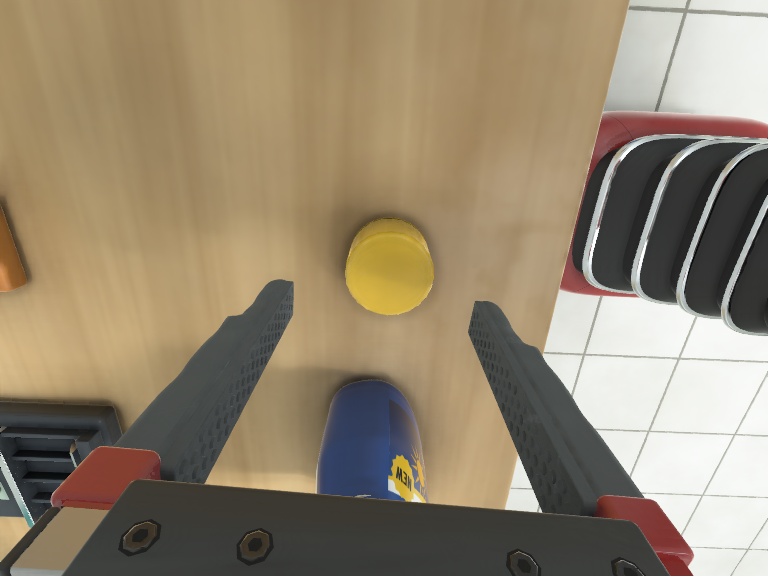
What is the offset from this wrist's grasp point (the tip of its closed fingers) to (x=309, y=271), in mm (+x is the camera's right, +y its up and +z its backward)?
(-48, 19, -69)

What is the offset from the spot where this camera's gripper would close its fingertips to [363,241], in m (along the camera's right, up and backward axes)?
(-0.010, 0.033, -0.025)

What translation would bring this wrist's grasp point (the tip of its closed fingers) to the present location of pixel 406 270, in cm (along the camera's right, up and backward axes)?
(1.3, 1.8, -3.1)

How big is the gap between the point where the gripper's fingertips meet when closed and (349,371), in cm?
11.4

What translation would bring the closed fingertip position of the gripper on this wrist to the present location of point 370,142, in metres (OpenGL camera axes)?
(-0.007, 0.091, -0.039)

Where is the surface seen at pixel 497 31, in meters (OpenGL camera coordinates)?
(0.058, 0.130, -0.187)

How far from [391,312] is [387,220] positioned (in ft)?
0.18

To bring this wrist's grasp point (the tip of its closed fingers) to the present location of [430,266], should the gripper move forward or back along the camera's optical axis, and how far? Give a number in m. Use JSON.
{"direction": "forward", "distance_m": 0.030}

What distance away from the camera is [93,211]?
0.22 m

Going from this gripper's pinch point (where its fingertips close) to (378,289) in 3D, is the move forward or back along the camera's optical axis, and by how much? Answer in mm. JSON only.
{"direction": "forward", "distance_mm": 35}

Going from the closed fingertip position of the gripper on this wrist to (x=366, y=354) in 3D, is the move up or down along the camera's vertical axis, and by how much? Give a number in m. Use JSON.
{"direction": "down", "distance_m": 0.038}

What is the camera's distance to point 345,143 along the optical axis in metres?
0.21

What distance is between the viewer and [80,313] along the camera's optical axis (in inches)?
9.83

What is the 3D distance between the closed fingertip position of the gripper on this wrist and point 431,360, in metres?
0.11

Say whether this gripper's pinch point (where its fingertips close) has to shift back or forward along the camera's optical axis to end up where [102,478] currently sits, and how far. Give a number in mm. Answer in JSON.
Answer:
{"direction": "back", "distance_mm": 104}

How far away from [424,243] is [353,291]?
4.9 centimetres

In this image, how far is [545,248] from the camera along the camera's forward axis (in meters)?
0.23

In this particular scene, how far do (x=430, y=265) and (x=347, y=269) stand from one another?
1.76 inches

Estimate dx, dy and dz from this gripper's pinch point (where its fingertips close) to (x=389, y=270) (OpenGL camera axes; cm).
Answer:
(0.3, 1.8, -3.1)

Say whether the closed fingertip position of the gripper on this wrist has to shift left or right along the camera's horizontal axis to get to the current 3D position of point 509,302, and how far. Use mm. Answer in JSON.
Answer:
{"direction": "right", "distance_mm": 84}
